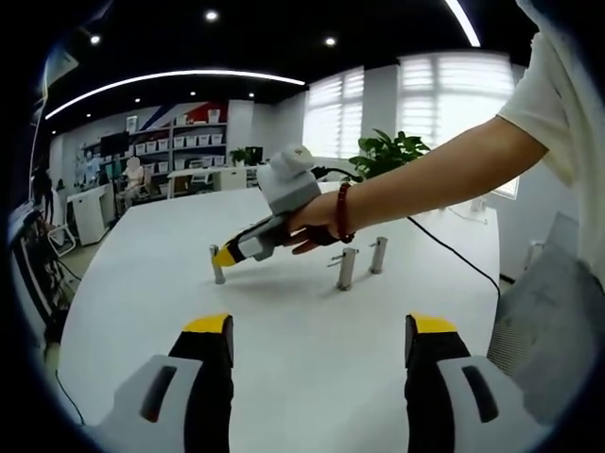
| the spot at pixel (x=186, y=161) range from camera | 3.96m |
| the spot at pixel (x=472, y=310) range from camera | 0.23m |
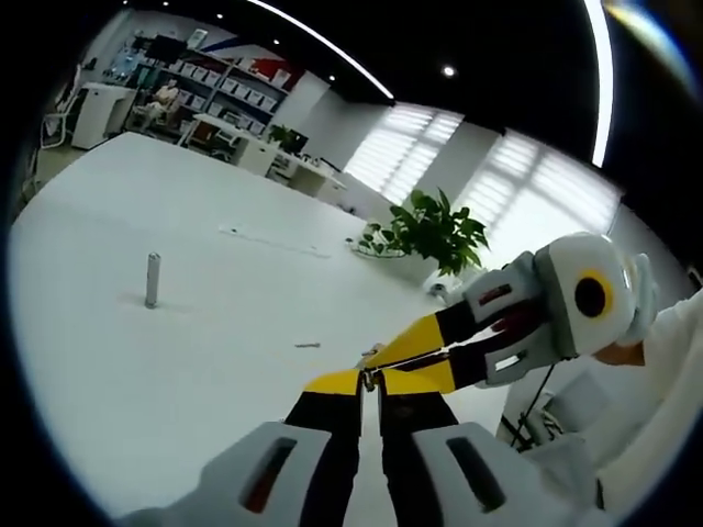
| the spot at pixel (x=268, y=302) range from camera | 0.31m |
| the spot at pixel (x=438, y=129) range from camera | 2.99m |
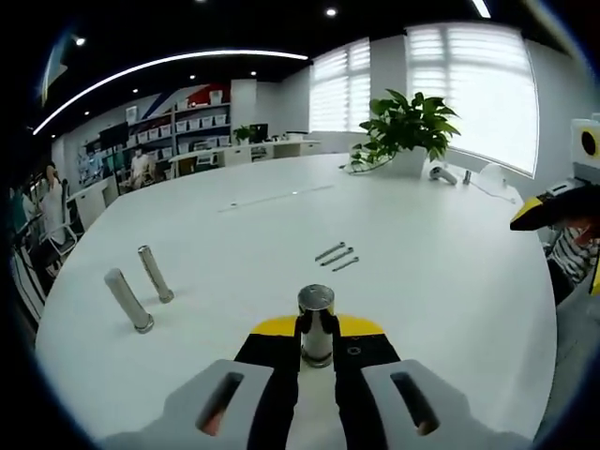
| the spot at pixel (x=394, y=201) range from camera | 0.43m |
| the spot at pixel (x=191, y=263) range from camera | 0.22m |
